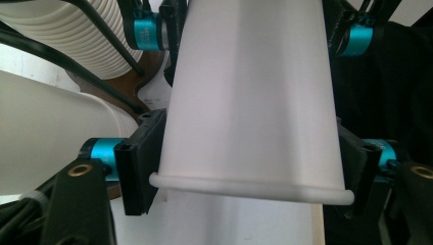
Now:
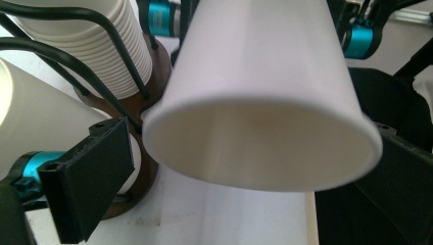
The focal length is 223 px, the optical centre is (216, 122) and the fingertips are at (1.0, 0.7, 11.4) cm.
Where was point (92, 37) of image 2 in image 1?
[67, 17]
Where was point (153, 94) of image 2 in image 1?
[148, 70]
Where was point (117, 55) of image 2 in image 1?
[100, 34]
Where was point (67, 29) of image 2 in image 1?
[40, 10]
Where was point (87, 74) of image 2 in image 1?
[66, 63]
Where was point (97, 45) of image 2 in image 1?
[74, 25]
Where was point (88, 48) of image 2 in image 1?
[65, 30]
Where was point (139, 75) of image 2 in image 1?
[129, 52]
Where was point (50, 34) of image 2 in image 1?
[21, 17]
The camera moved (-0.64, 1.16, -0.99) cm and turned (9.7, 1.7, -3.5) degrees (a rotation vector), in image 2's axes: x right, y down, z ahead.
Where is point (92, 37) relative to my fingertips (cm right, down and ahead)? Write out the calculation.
Match in image 1: (67, 17)
Lens distortion: small
Without the rotation = (67, 17) rotated by (-9.7, -1.7, 3.5) degrees = (73, 50)
Shift in x = 73 − 92 = -19 px
Pixels from centre = 73 − 216 = -143 px
Depth = (focal length × move right − pixels from centre × move ahead) ÷ shift = (223 × (-0.64) − (-143) × (-0.99)) ÷ (-19) = (-142.72 − 141.57) ÷ (-19) = -284.29 ÷ (-19) = 15.0 cm
Right of the camera ≈ -8.5 cm
Down from the camera ≈ -5.8 cm
From the fingertips = (right, down, depth) − fingertips = (-8.5, -5.8, 15.0) − (1.0, 0.7, 11.4) = (-9.5, -6.5, 3.6) cm
Between the fingers? no
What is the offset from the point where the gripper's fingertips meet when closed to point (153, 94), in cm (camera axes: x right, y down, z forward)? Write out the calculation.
Match in image 1: (148, 70)
Lens distortion: small
Without the rotation = (148, 70) rotated by (-9.7, -1.7, 3.5) degrees = (145, 104)
Shift in y = 104 − 94 = 10 px
Pixels from centre = 104 − 122 = -18 px
Depth = (focal length × move down − pixels from centre × move ahead) ÷ shift = (223 × 1.16 − (-18) × (-0.99)) ÷ 10 = (258.68 − 17.82) ÷ 10 = 240.86 ÷ 10 = 24.1 cm
Right of the camera = (x − centre x) × depth ÷ focal length = (153 − 216) × 24.1 ÷ 223 = -6.8 cm
Down from the camera = (y − centre y) × depth ÷ focal length = (94 − 122) × 24.1 ÷ 223 = -3.0 cm
From the fingertips = (right, down, depth) − fingertips = (-6.8, -3.0, 24.1) − (1.0, 0.7, 11.4) = (-7.8, -3.7, 12.7) cm
Between the fingers? no
